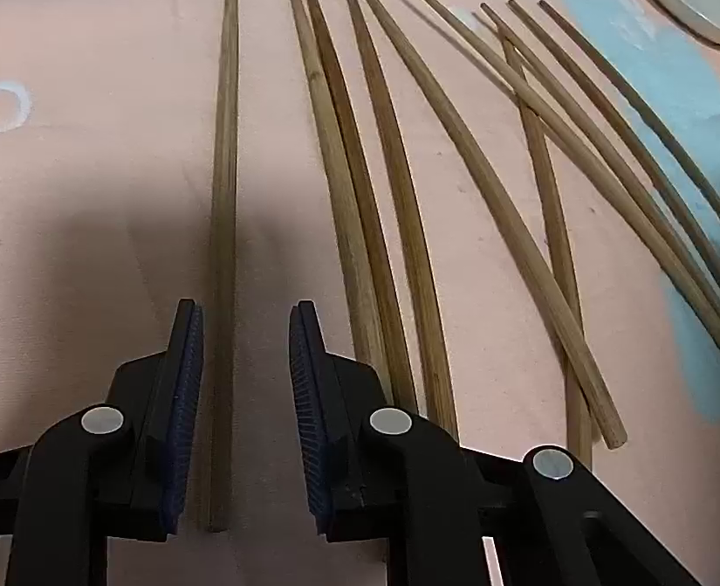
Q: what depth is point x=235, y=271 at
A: 15.3 cm
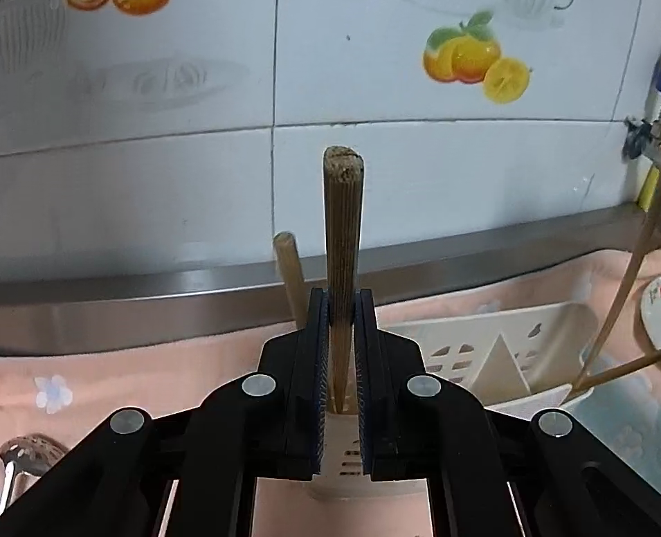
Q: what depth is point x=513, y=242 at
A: 37.0 cm
